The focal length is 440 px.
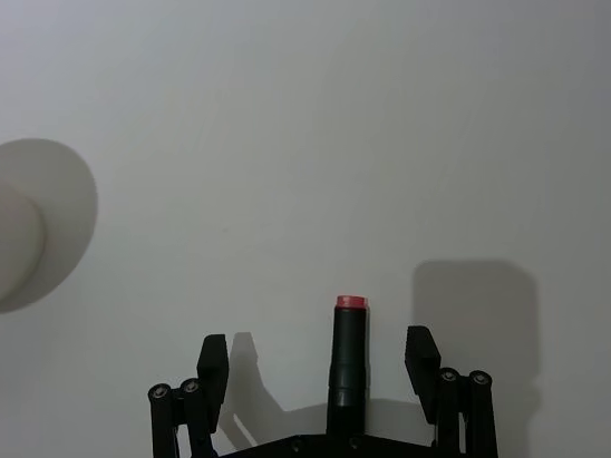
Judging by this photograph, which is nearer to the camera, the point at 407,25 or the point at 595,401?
the point at 595,401

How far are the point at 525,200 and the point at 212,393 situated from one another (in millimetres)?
167

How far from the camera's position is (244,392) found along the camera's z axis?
19.8 centimetres

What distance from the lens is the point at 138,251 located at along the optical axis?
219 mm

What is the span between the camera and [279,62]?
0.24 meters

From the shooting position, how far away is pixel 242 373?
0.656 feet

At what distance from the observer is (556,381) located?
0.19 meters

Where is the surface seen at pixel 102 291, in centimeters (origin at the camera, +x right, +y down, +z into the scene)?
(-10.0, 3.1, 21.5)

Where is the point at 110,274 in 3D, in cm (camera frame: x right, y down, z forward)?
(-9.6, 2.3, 21.7)

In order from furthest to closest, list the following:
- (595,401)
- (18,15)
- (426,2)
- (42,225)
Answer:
1. (18,15)
2. (426,2)
3. (42,225)
4. (595,401)

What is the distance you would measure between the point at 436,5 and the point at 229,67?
123mm

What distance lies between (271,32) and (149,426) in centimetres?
21.4

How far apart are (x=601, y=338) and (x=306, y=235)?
0.14 meters

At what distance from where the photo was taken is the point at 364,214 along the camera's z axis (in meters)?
0.21

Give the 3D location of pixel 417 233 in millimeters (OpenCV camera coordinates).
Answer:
(54, 2, 211)

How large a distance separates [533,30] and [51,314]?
0.29m

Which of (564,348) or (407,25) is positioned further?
(407,25)

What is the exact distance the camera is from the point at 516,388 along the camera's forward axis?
190 mm

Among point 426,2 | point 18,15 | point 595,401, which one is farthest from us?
point 18,15

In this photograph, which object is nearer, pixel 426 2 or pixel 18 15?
pixel 426 2

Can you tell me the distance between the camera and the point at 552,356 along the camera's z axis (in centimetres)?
19.2

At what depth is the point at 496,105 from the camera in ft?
0.74

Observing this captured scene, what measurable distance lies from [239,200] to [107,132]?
8.7 centimetres
